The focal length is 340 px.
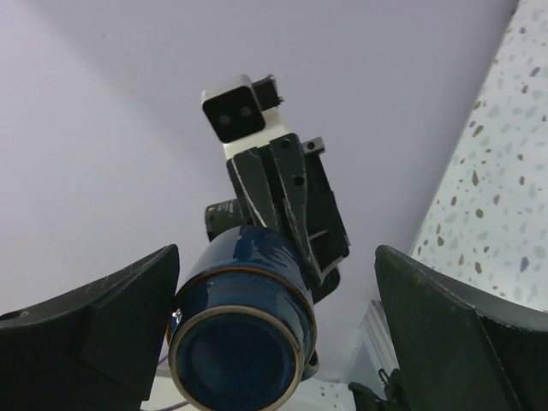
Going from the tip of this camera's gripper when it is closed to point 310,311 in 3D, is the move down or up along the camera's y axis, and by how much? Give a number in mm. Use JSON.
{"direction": "down", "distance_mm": 25}

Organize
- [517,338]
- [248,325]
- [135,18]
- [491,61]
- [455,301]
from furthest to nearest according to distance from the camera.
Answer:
[491,61] → [135,18] → [248,325] → [455,301] → [517,338]

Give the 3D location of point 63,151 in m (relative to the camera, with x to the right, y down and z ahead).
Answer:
(-0.434, -0.119, 0.667)

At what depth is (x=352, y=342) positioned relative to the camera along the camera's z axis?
917 mm

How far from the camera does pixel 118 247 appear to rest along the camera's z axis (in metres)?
0.759

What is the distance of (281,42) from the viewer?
2.019ft

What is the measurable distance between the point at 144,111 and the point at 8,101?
251mm

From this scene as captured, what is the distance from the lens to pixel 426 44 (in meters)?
0.631

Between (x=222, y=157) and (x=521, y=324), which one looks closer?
(x=521, y=324)

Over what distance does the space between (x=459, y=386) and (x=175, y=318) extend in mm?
100

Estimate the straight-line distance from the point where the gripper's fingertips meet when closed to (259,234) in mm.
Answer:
31

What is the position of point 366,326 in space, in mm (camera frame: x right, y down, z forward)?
(220, 300, 868)

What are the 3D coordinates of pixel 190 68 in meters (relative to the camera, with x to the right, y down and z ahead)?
(-0.168, -0.265, 0.622)

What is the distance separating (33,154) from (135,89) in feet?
0.827

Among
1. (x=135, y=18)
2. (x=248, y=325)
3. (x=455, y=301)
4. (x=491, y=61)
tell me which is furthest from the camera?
(x=491, y=61)

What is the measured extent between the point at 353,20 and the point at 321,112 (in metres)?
0.172

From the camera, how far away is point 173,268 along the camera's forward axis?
0.453 feet

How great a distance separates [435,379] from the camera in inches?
3.48

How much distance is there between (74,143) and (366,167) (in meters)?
0.597

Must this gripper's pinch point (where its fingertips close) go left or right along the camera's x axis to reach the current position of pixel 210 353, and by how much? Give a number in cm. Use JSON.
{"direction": "left", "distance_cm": 2.6}

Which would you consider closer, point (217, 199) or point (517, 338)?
point (517, 338)

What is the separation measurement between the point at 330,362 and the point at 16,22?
1028 mm

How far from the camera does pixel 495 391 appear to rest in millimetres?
66

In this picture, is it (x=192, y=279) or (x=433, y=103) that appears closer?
(x=192, y=279)

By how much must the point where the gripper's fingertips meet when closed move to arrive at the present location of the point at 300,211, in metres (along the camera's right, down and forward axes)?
(0.013, -0.017, 0.063)

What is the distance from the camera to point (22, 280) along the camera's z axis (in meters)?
0.778

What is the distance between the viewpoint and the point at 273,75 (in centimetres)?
63.6
